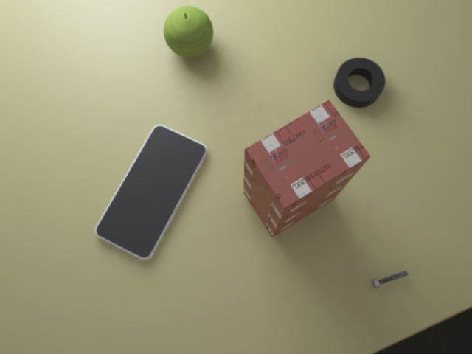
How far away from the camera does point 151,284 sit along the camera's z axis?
53.5 centimetres

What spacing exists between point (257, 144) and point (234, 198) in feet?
0.544

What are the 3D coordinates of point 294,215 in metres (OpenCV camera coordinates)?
(0.061, 0.040, 0.477)

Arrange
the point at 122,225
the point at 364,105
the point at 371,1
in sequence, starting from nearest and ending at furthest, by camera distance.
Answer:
the point at 122,225 < the point at 364,105 < the point at 371,1

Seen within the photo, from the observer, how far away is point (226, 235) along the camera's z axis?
0.549 meters

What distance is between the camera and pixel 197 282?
1.754 ft

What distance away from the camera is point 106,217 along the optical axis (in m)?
0.548

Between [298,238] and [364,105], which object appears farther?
[364,105]

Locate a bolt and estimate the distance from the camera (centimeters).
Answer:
(389,279), 52.5 centimeters

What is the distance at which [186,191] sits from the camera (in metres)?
0.558

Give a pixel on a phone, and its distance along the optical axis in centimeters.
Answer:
(151, 192), 55.7 centimeters

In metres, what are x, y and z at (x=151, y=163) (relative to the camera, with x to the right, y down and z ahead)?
(-0.104, -0.017, 0.567)

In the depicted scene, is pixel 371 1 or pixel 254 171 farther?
pixel 371 1

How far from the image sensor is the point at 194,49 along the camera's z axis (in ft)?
1.896

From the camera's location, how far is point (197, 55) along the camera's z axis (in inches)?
23.41

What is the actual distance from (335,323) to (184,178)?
0.243 meters

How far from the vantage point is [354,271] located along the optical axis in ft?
1.761

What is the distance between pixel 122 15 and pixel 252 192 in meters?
0.326

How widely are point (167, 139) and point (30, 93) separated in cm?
19.6
